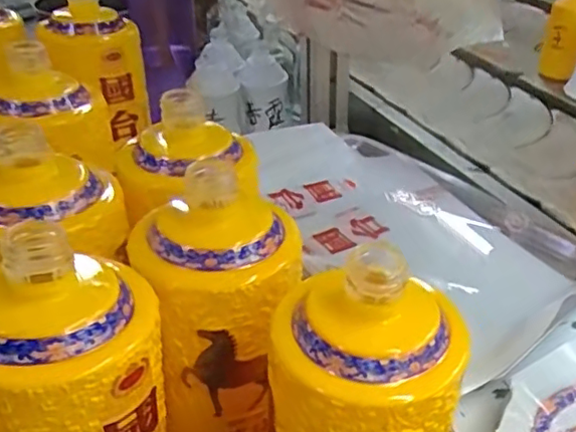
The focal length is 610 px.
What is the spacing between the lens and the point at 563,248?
0.47m

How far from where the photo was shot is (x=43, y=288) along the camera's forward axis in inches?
9.74

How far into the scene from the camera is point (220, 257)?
29.0 centimetres

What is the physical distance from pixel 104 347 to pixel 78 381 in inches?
0.65

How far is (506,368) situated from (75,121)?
0.33 meters

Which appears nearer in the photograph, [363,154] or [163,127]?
[163,127]

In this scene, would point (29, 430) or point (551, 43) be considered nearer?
point (29, 430)

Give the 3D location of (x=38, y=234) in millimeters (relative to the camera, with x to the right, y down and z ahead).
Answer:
(-96, 8, 248)

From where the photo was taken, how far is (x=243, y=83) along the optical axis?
67.3cm

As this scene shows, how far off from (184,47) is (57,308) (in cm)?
55.3

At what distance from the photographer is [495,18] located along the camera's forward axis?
53.8 cm

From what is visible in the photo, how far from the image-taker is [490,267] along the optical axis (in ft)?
1.47

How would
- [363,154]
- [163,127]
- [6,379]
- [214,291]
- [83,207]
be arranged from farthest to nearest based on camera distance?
[363,154], [163,127], [83,207], [214,291], [6,379]

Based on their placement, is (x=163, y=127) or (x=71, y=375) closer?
(x=71, y=375)

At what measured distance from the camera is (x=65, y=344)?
24.1 centimetres

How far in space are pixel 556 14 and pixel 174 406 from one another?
0.67 meters

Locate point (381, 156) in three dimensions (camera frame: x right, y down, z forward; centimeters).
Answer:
(9.2, -5.8, 59.5)

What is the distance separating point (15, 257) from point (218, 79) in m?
0.42

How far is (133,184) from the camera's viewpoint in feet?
1.24

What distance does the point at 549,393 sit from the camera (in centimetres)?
34.4

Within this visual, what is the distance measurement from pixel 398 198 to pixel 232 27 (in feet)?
1.10

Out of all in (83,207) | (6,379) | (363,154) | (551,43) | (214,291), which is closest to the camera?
(6,379)

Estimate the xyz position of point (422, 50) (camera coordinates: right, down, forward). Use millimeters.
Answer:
(122, -148, 551)
